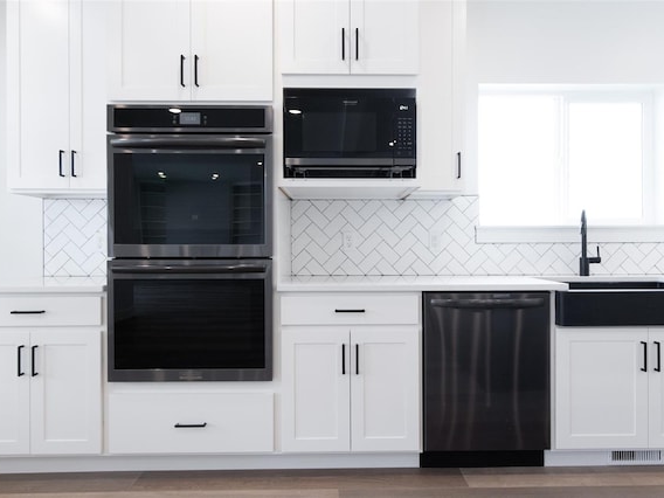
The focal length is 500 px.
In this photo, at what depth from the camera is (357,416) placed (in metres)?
2.36

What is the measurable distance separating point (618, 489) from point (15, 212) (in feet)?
11.6

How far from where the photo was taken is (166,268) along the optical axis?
91.7 inches

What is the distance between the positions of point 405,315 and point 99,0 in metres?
2.20

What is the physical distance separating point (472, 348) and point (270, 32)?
180 cm

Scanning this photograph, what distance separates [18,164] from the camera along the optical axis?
8.42 ft

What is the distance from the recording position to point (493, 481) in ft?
7.66

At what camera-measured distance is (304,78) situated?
2443 millimetres

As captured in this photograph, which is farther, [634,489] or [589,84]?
[589,84]

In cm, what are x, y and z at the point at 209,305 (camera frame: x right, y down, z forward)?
(-57, 27, 235)

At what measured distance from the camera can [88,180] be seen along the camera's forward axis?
2585mm

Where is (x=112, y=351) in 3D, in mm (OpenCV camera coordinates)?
(-1022, 477, 2346)

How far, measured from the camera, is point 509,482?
2.32 m

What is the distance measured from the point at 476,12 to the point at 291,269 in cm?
193

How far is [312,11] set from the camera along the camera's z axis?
2.43m

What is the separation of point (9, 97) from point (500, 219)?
2843mm

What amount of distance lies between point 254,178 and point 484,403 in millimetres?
1529

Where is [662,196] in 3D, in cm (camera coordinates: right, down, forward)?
(208, -33, 313)

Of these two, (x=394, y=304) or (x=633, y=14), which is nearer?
(x=394, y=304)

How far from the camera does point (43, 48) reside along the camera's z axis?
100.0 inches
